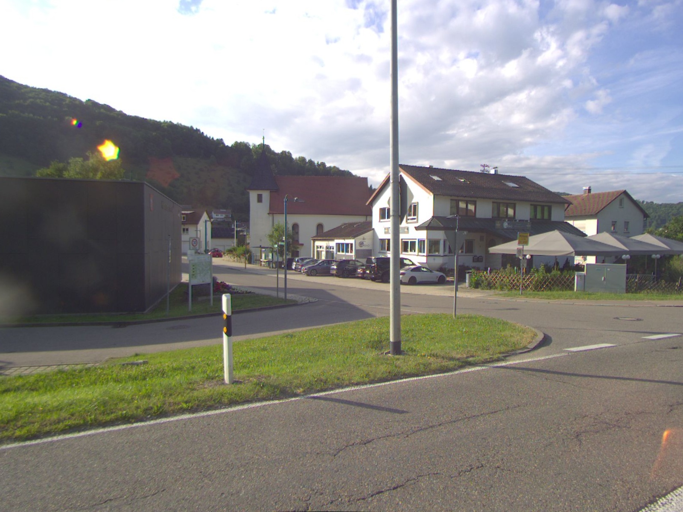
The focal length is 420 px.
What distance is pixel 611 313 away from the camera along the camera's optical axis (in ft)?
45.1

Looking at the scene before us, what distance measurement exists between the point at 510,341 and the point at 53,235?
18.5 m

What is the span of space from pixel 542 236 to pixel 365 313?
59.2 feet

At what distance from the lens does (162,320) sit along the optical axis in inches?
616

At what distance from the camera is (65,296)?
17.9 meters

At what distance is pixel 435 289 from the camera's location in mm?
25873

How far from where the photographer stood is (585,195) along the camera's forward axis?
2052 inches

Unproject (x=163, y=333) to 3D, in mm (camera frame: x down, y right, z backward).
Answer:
(2338, -5613, -13066)

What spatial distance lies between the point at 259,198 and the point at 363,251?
30.9 m

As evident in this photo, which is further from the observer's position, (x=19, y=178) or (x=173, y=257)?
(x=173, y=257)

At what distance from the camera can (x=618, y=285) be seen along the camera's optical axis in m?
22.9

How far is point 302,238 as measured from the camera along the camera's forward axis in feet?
221

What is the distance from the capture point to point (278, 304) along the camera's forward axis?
1858cm

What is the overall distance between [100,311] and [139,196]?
5.11 meters

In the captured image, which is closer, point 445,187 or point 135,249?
point 135,249

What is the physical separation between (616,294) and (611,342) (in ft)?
46.2

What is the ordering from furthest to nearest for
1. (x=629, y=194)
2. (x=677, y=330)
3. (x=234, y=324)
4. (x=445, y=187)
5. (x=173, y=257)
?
(x=629, y=194) > (x=445, y=187) > (x=173, y=257) > (x=234, y=324) > (x=677, y=330)

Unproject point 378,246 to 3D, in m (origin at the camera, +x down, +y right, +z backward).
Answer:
(-0.92, 3.85, -43.58)

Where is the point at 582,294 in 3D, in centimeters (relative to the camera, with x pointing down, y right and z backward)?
(179, 1171, -2082)

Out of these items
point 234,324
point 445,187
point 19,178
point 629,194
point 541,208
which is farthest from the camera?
point 629,194

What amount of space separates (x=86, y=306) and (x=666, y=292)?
2698cm

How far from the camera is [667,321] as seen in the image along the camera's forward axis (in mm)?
11938

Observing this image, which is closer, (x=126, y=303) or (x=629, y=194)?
(x=126, y=303)
